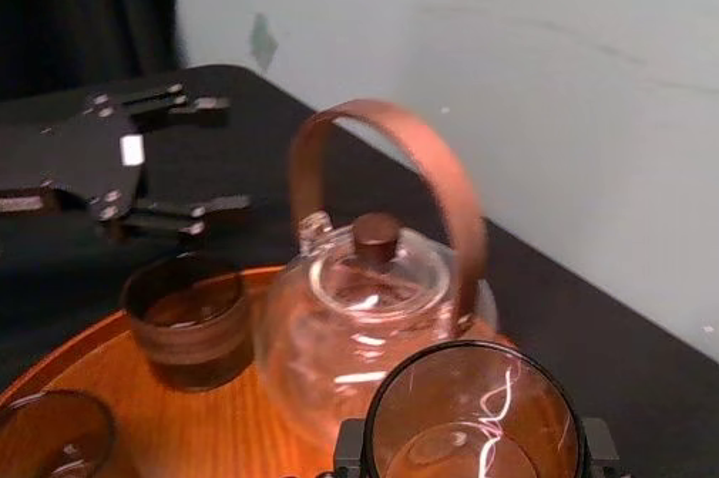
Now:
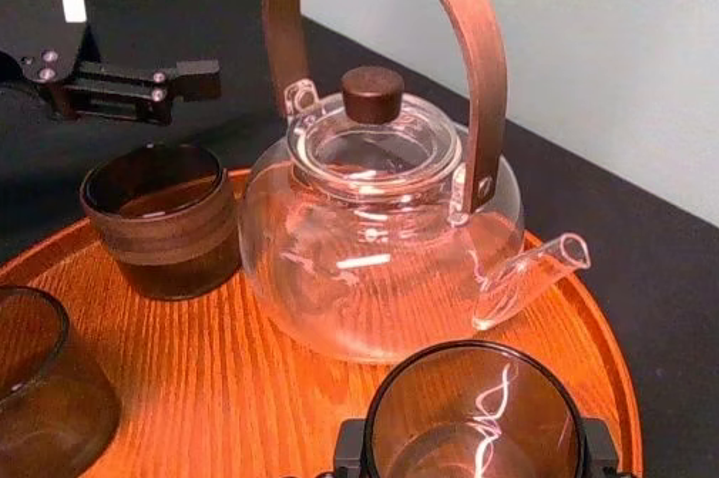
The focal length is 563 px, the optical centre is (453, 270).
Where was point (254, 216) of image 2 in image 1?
[270, 329]
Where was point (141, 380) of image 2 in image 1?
[164, 466]
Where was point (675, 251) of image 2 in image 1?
[631, 355]
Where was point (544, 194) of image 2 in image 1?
[520, 296]
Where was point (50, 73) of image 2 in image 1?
[111, 211]
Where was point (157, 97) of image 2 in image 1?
[195, 230]
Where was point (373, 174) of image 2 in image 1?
[373, 304]
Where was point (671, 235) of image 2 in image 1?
[629, 340]
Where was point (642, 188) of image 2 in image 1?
[607, 293]
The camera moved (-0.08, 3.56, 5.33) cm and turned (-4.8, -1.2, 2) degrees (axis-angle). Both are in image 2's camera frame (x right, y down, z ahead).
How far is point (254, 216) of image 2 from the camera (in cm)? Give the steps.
Same point in image 1: (270, 329)
Lens distortion: small
With the camera's turn undone = (270, 329) rotated by (4.8, 1.2, -2) degrees = (285, 287)
Parallax in y = 287 - 216 = 71 px
Pixels from centre = 287 - 270 = 17 px
Depth = (focal length * move down - pixels from centre * move ahead) / parallax = (563 * 3.56 - 17 * 5.33) / 71 = (2004.28 - 90.61) / 71 = 1913.67 / 71 = 27.0 cm
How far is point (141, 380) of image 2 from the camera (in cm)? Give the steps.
Same point in image 1: (164, 466)
Lens distortion: small
With the camera's turn undone = (164, 466) rotated by (4.8, 1.2, -2) degrees = (192, 422)
Parallax in x = 192 - 141 = 51 px
Pixels from centre = 192 - 453 = -261 px
Depth = (focal length * move right - pixels from centre * move ahead) / parallax = (563 * (-0.08) - (-261) * 5.33) / 51 = (-45.04 - (-1391.13)) / 51 = 1346.09 / 51 = 26.4 cm
